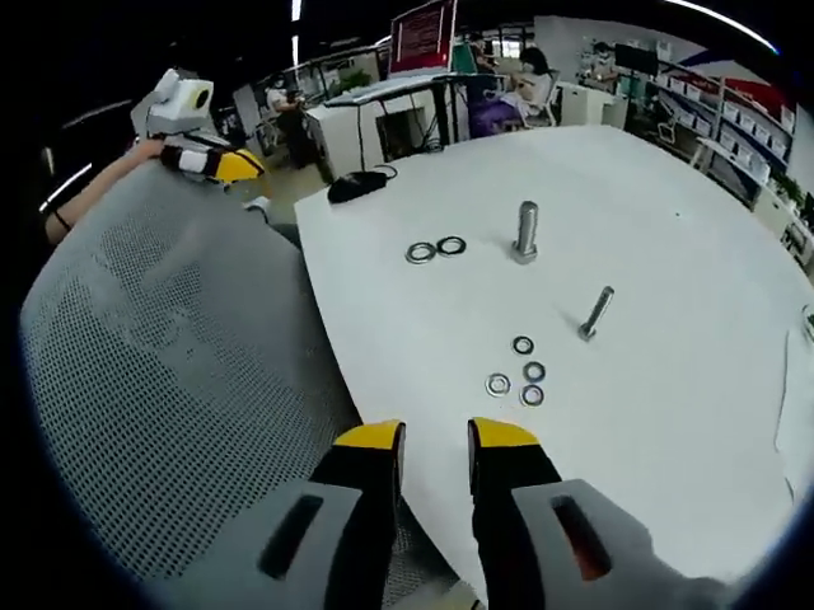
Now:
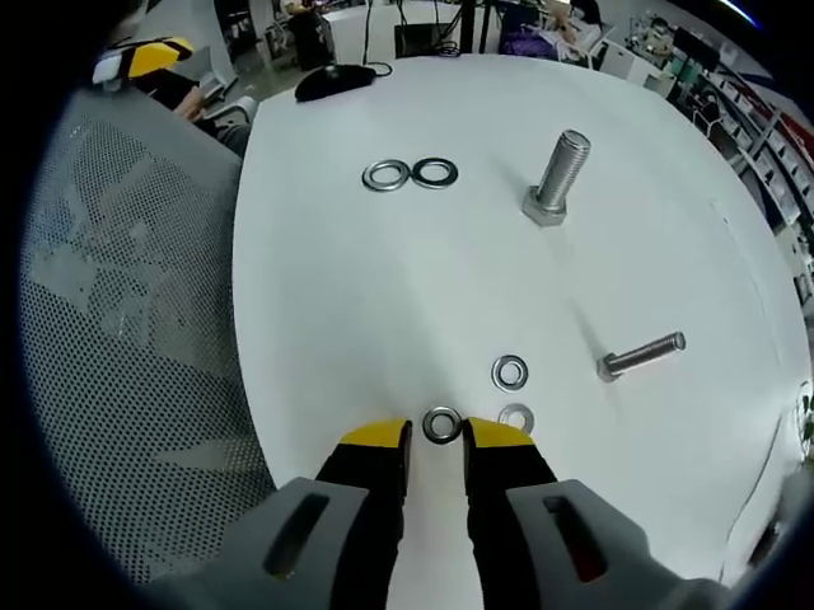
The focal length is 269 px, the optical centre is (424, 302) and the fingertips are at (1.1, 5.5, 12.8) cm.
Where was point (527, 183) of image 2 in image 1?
[509, 240]
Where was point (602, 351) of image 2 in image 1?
[578, 322]
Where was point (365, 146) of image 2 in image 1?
[396, 234]
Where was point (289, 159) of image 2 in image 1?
[344, 249]
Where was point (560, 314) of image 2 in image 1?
[545, 310]
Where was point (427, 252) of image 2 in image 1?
[458, 293]
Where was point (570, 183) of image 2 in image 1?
[534, 234]
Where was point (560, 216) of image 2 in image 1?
[534, 254]
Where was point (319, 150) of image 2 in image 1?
[366, 242]
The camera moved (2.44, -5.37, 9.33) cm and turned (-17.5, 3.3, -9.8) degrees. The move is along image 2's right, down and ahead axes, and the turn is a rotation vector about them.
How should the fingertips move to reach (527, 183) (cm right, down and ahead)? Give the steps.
Same point in image 1: (509, 240)
Lens distortion: too large to triangulate
Depth by eye: about 18.3 cm
Right of the camera: about 7.9 cm
Down from the camera: about -9.2 cm
Offset = (right, down, depth) - fingertips = (7.9, -9.2, 18.3) - (1.1, 5.5, 12.8) = (6.8, -14.7, 5.5) cm
Between the fingers? no
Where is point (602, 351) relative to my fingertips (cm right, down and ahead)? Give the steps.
Same point in image 1: (578, 322)
Lens distortion: noticeable, but triangulation still works here
Corrected for the turn = (578, 322) rotated by (17.5, -3.3, 9.8) degrees = (561, 264)
Parallax in y = 264 - 351 = -87 px
Pixels from centre = 264 - 302 = -38 px
Depth = (focal length * move down - pixels from centre * move ahead) / parallax = (269 * (-5.37) - (-38) * 9.33) / (-87) = (-1444.53 - (-354.54)) / (-87) = -1089.99 / (-87) = 12.5 cm
Right of the camera: about 9.9 cm
Down from the camera: about 2.7 cm
Offset = (right, down, depth) - fingertips = (9.9, 2.7, 12.5) - (1.1, 5.5, 12.8) = (8.8, -2.8, -0.3) cm
Between the fingers? no
